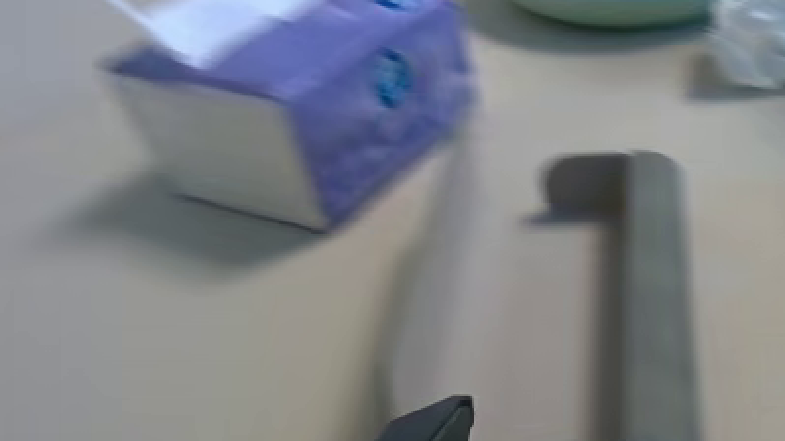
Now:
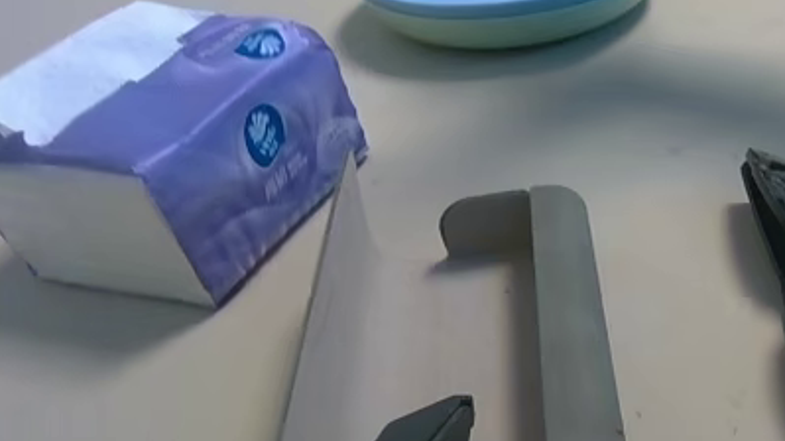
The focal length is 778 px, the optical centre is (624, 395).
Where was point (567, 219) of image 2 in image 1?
[661, 184]
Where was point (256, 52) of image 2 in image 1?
[393, 3]
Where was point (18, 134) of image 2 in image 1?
[178, 55]
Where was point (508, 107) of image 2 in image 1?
[613, 80]
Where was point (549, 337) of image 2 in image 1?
[637, 284]
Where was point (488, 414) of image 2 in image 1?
[568, 349]
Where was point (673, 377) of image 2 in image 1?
[748, 339]
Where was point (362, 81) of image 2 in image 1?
[481, 44]
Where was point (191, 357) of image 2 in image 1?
[303, 275]
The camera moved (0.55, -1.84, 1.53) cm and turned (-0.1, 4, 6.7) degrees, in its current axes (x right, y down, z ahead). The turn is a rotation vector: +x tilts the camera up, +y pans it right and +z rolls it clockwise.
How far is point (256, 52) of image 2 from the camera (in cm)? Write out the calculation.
Match in image 1: (393, 3)
Lens distortion: small
Corrected for the turn = (393, 3) rotated by (0.1, -4, -6.7) degrees = (286, 25)
Parallax in x = 286 - 256 = 30 px
Pixels from centre = 286 - 624 = -338 px
Depth = (focal length × move right - pixels from centre × move ahead) / parallax = (778 × 0.55 - (-338) × 1.53) / 30 = (427.9 - (-517.14)) / 30 = 945.04 / 30 = 31.5 cm
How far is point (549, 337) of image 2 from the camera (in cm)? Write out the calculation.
Match in image 1: (637, 284)
Lens distortion: small
Corrected for the turn = (637, 284) rotated by (0.1, -4, -6.7) degrees = (570, 285)
Parallax in y = 285 - 337 = -52 px
Pixels from centre = 285 - 395 = -110 px
Depth = (focal length × move down - pixels from centre × move ahead) / parallax = (778 × (-1.84) - (-110) × 1.53) / (-52) = (-1431.52 - (-168.3)) / (-52) = -1263.22 / (-52) = 24.3 cm
